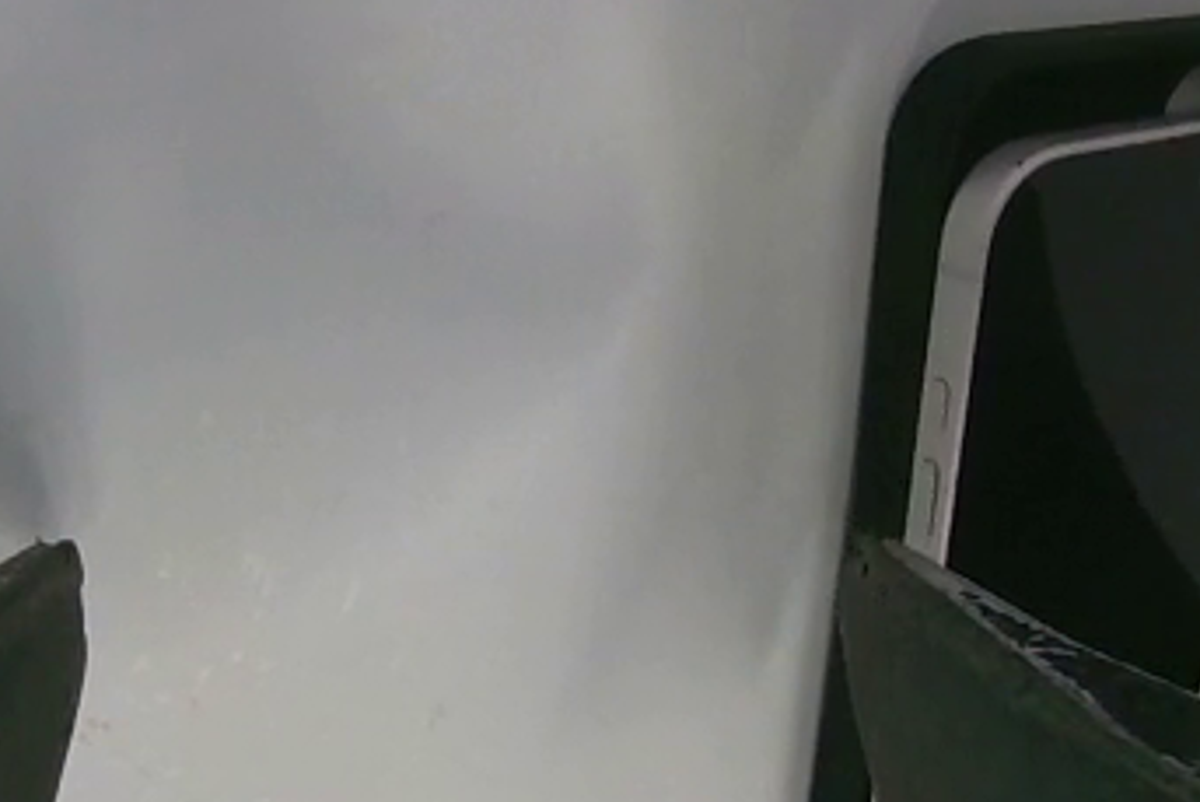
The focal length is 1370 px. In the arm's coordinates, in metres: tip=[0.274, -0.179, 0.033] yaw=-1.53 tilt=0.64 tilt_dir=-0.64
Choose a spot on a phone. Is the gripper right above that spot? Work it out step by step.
Phone: at (1121, 260)
Going straight down, the gripper lands at: (372, 487)
Error right in the picture ≈ 0.109 m
Error up in the picture ≈ 0.020 m
Picture right, in the arm's axes = (cos(yaw), sin(yaw)) = (cos(-1.53), sin(-1.53)) = (0.041, -0.999)
Picture up, in the arm's axes = (-sin(yaw), cos(yaw)) = (0.999, 0.041)
Move = error right × picture right + error up × picture up = 0.109 × (0.041, -0.999) + 0.020 × (0.999, 0.041) = (0.024, -0.108) m
New position = tip + move = (0.274, -0.179) + (0.024, -0.108) = (0.298, -0.287) m
Distance to move = √(0.024² + (-0.108)²) = 0.111 m
Lined up (within 0.02 m)? 0.111 ≥ 0.02, so no
